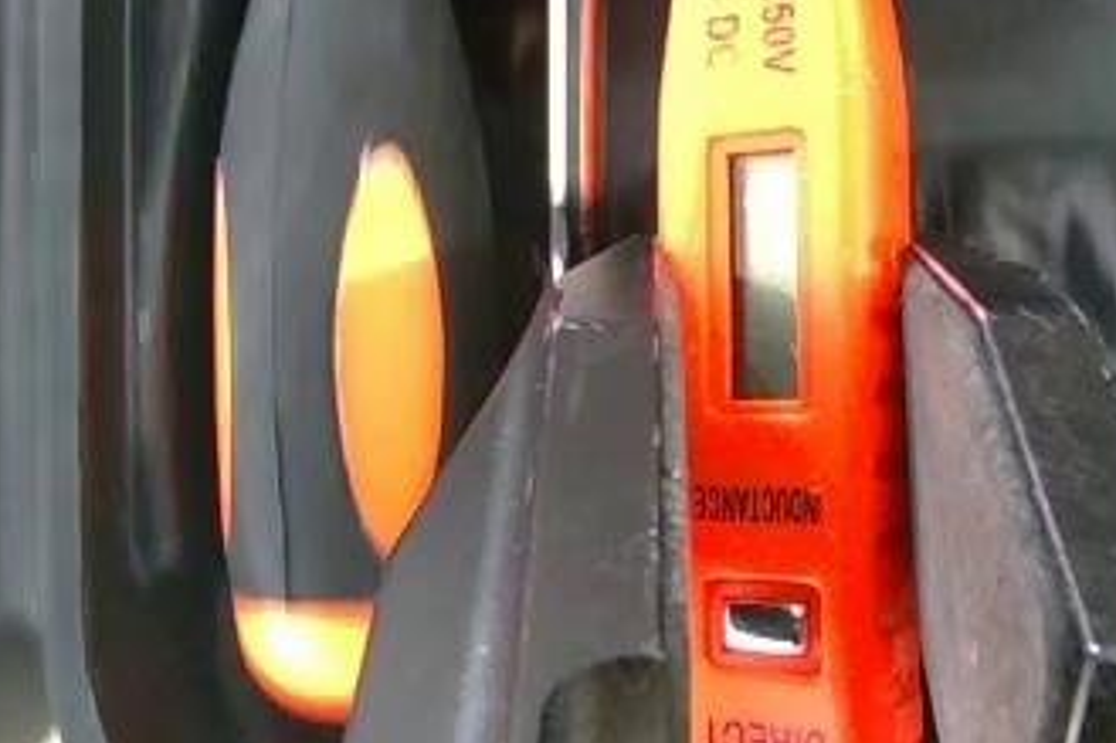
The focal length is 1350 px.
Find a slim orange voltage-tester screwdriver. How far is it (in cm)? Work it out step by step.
Location: (758, 72)
Endpoints: (658, 205), (909, 200)
Span in pixels = √((909 − 658)² + (205 − 200)²) = 251 px
Real span ≈ 1.8 cm
Distance = focal length × real span ÷ span in pixels = 1350 × 1.8 ÷ 251 = 9.7 cm
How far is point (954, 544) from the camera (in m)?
0.077
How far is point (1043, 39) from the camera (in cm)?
10.9
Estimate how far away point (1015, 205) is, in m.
0.109
